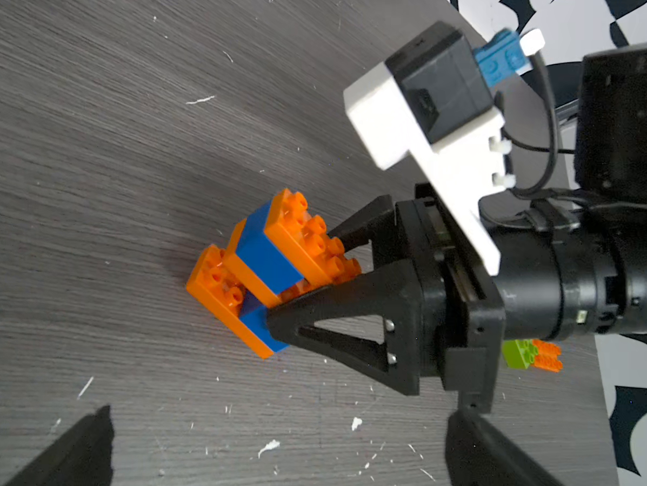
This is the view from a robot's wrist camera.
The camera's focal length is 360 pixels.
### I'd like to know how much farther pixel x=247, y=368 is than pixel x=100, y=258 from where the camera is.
47 mm

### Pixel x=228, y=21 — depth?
272 mm

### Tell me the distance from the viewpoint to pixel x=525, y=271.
177 mm

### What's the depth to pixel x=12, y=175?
158 mm

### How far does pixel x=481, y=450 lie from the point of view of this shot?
88 mm

